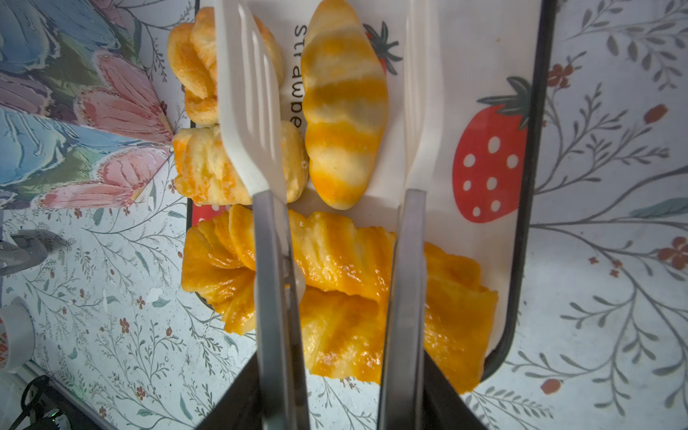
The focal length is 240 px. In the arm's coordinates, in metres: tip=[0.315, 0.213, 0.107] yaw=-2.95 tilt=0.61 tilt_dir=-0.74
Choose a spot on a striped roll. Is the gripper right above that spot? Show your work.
Striped roll: at (344, 111)
Where the gripper would land: (374, 299)
Error right in the image ≈ -0.017 m
Error up in the image ≈ 0.107 m
Image right, in the arm's axes = (cos(yaw), sin(yaw)) = (cos(-2.95), sin(-2.95)) = (-0.982, -0.190)
Image up, in the arm's axes = (-sin(yaw), cos(yaw)) = (0.190, -0.982)
Move = error right × image right + error up × image up = -0.017 × (-0.982, -0.190) + 0.107 × (0.190, -0.982) = (0.037, -0.102) m
Goal = tip + move = (0.315, 0.213) + (0.037, -0.102) = (0.352, 0.111) m
Distance to move = √(0.037² + (-0.102)²) = 0.109 m
Lined up (within 0.02 m)? 0.109 ≥ 0.02, so no
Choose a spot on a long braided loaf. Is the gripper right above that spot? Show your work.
Long braided loaf: at (335, 283)
Where the gripper would land: (374, 299)
Error right in the image ≈ -0.025 m
Error up in the image ≈ 0.007 m
Image right, in the arm's axes = (cos(yaw), sin(yaw)) = (cos(-2.95), sin(-2.95)) = (-0.982, -0.190)
Image up, in the arm's axes = (-sin(yaw), cos(yaw)) = (0.190, -0.982)
Move = error right × image right + error up × image up = -0.025 × (-0.982, -0.190) + 0.007 × (0.190, -0.982) = (0.026, -0.002) m
Goal = tip + move = (0.315, 0.213) + (0.026, -0.002) = (0.341, 0.211) m
Distance to move = √(0.026² + (-0.002)²) = 0.026 m
Lined up (within 0.02 m)? 0.026 ≥ 0.02, so no
